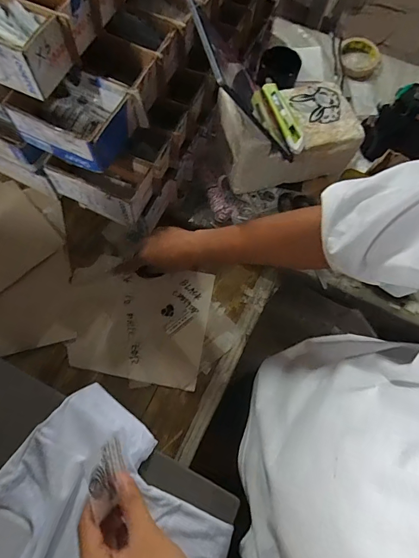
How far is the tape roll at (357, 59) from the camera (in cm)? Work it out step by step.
Edges: (359, 37), (359, 81)
Actual span ~ 10.1 cm
Span in pixels = 81 - 37 = 44 px
Focal length ~ 360 px
Depth = focal length * actual span / span in pixels = 360 * 10.1 / 44 = 82.6 cm
